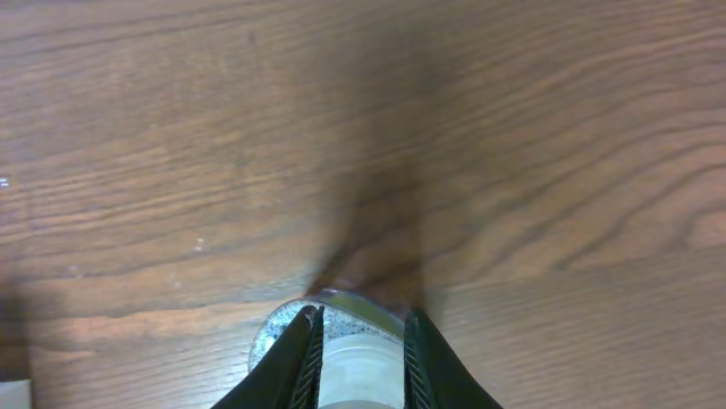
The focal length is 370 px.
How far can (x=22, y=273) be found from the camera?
23.0 cm

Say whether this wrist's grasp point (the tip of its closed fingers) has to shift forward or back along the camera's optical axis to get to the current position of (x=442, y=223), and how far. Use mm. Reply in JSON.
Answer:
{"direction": "forward", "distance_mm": 125}

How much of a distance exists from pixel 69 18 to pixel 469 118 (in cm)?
26.4

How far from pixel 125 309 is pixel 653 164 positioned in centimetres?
33.2

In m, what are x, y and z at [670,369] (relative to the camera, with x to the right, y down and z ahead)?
(0.179, 0.096, 0.209)

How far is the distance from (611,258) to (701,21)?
15.2 centimetres

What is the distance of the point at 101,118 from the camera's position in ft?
0.764

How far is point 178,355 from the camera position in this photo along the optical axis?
22.3 cm

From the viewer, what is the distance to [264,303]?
222 mm

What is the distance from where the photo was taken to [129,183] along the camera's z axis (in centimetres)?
23.0

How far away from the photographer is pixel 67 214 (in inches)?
9.08

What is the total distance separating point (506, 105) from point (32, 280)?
31.4 centimetres

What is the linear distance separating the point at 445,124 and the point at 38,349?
28.8cm

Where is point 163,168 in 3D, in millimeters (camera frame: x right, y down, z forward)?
(-123, -21, 229)

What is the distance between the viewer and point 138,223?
0.749ft

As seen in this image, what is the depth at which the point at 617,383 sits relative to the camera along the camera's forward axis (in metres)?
0.210

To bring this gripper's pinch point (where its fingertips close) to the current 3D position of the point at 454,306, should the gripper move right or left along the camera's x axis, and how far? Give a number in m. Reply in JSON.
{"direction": "right", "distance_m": 0.056}

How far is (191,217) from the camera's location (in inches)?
8.94

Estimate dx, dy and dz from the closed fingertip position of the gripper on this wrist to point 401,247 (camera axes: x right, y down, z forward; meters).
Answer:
(0.025, -0.008, 0.125)

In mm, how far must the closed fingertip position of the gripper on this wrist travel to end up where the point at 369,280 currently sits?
126

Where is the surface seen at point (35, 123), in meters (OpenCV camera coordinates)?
(-0.208, -0.051, 0.234)

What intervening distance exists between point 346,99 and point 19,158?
213 mm
